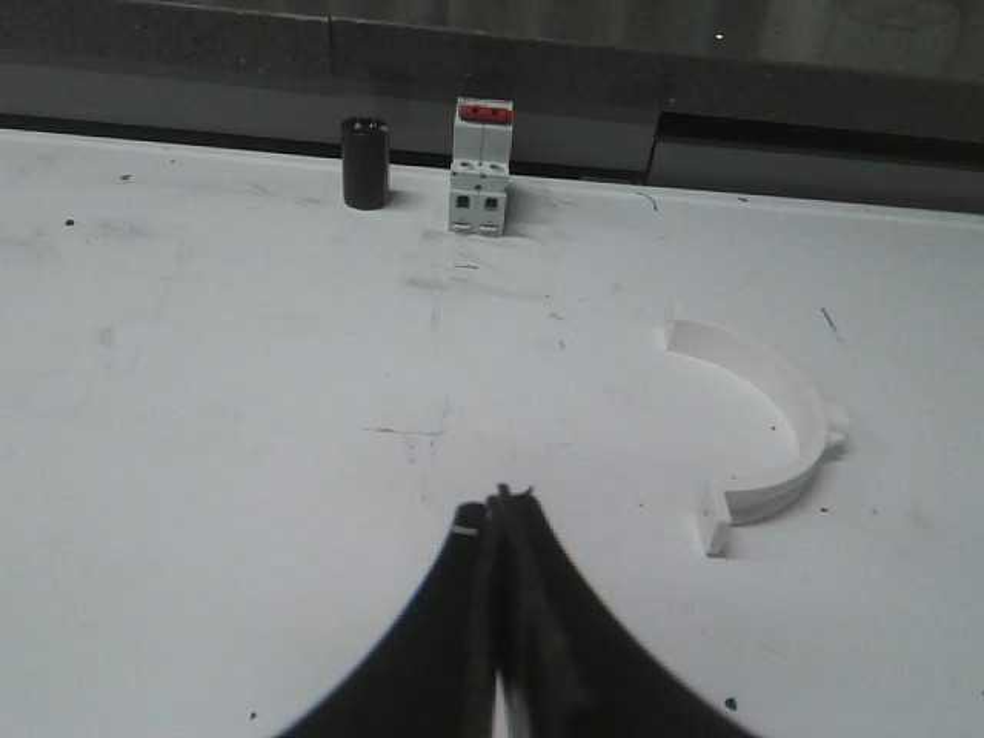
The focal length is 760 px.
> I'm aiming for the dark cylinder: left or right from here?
left
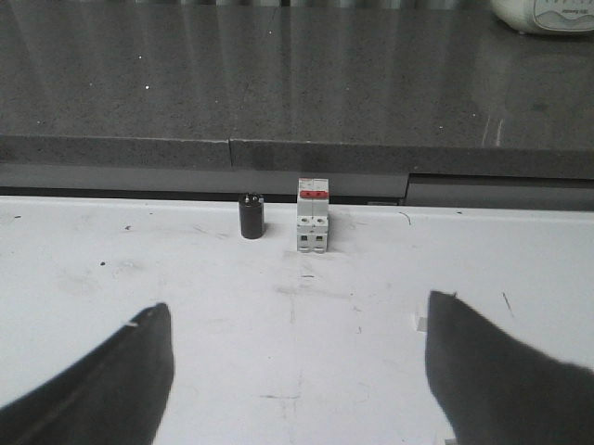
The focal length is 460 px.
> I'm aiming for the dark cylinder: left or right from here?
left
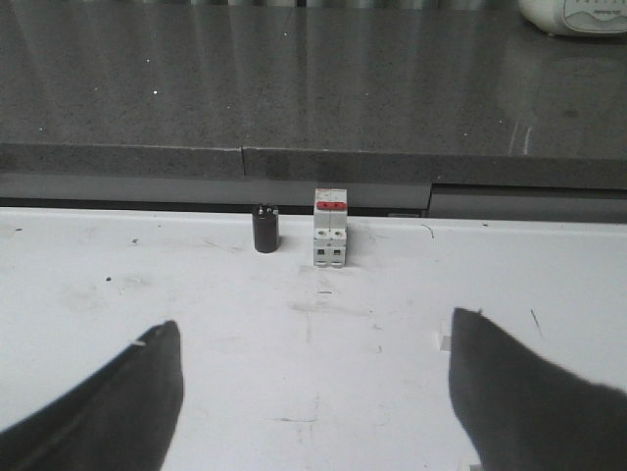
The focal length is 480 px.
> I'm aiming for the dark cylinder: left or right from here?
left
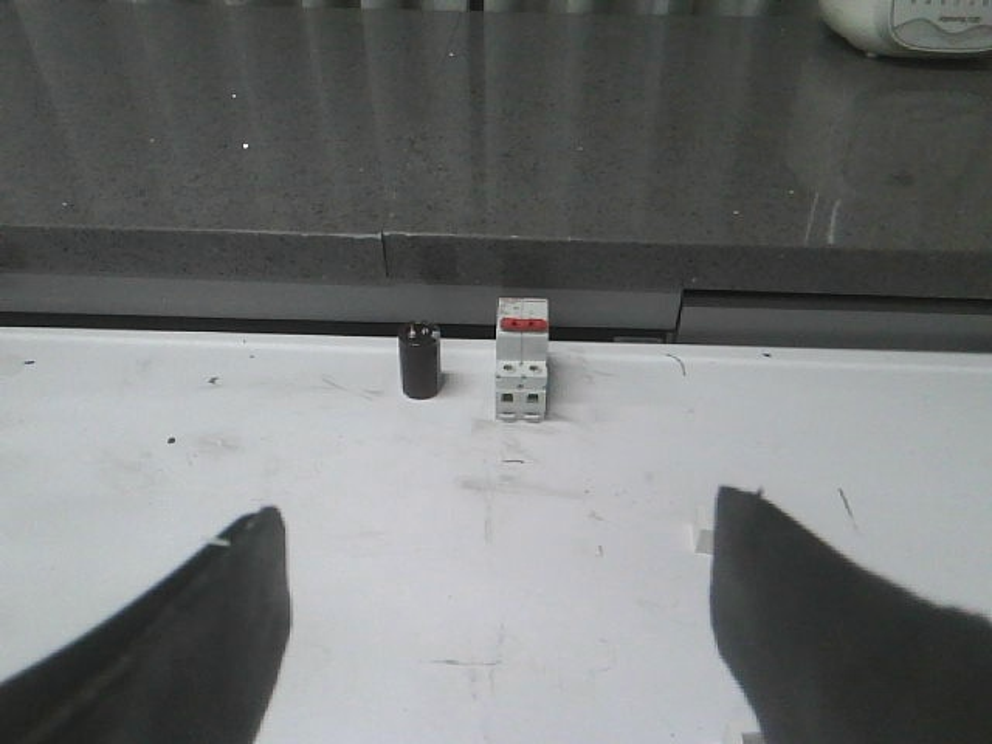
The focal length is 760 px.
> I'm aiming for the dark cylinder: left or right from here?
left
